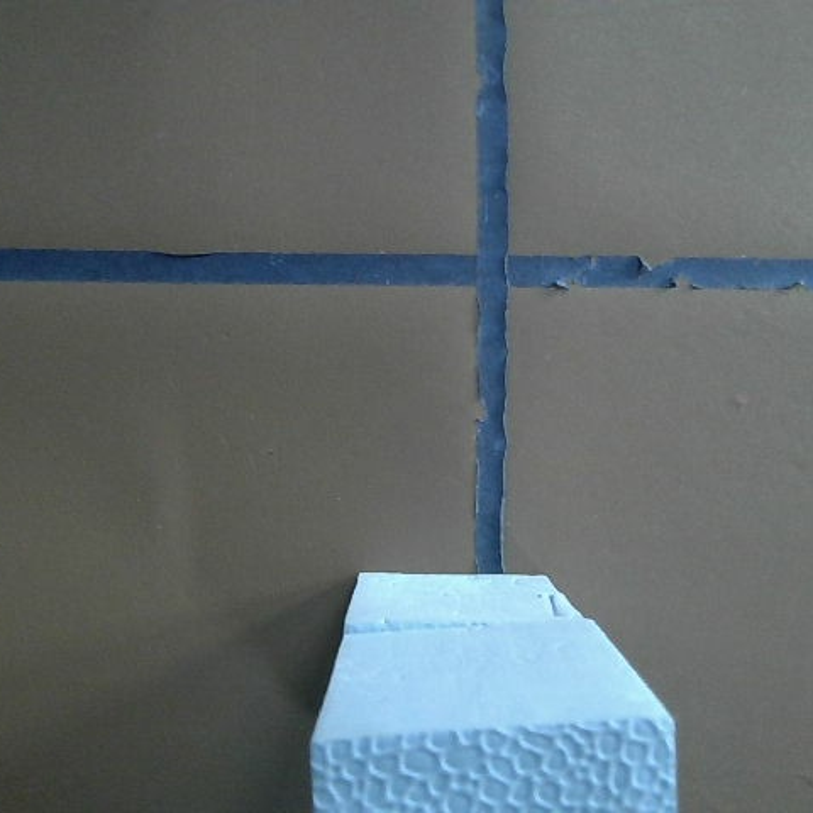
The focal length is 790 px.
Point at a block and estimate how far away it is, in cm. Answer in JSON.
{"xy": [388, 600], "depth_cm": 21.3}
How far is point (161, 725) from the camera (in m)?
0.25
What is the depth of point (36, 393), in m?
0.24
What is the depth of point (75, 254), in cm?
24.3
